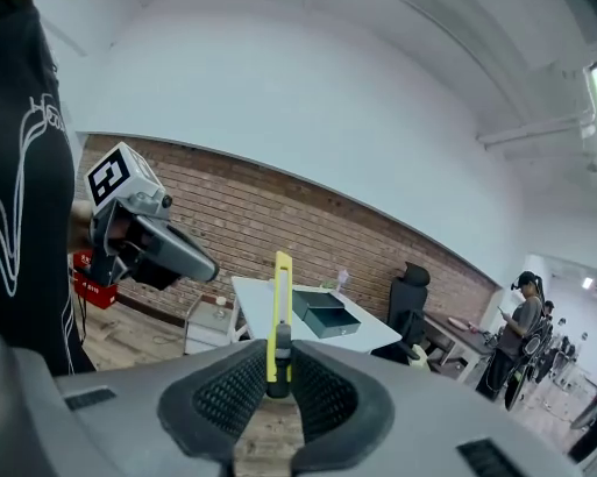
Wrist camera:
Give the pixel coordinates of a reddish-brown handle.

No reddish-brown handle in view, so I can't say.

Where in the image can you see the yellow utility knife?

(281,291)

